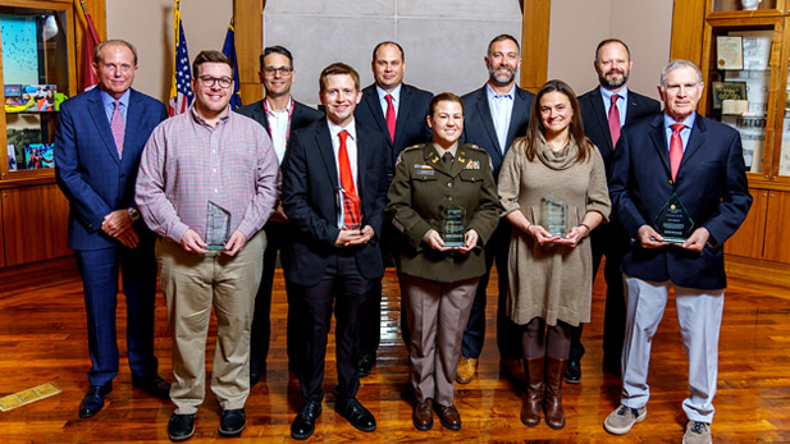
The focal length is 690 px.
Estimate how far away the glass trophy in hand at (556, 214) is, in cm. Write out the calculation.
Edge pixels: (551, 195), (551, 236)
Actual size ≈ 17.1 cm
Size in the image = 236 - 195 = 41 px
Depth = focal length * actual size / size in the image = 690 * 17.1 / 41 = 287.8 cm
